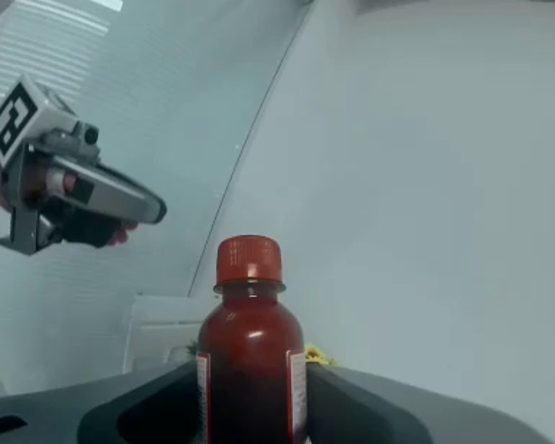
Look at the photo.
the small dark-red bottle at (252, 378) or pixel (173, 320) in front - The small dark-red bottle at (252, 378)
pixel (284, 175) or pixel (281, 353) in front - Pixel (281, 353)
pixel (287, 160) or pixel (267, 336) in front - Pixel (267, 336)
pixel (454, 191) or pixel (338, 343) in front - Pixel (454, 191)
